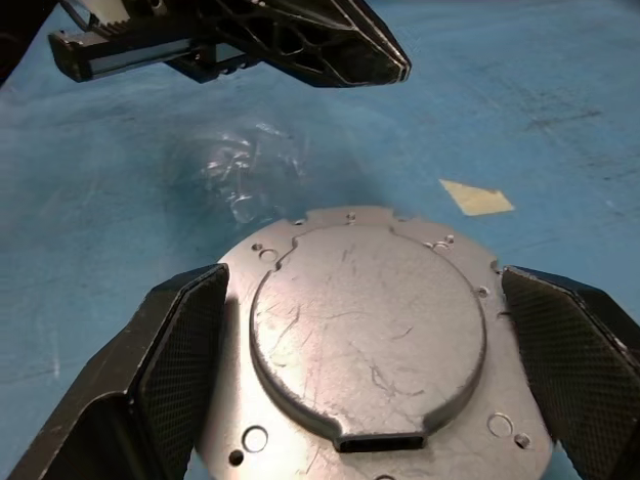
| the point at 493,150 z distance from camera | 225mm |
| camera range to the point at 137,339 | 65mm |
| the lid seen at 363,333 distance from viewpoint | 85mm |
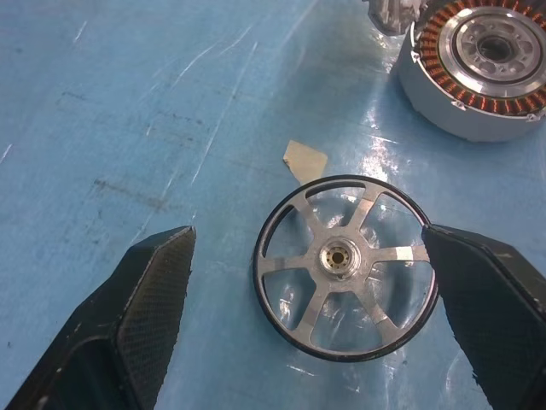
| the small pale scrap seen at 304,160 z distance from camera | 190mm |
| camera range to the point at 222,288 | 171mm |
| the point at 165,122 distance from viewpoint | 204mm |
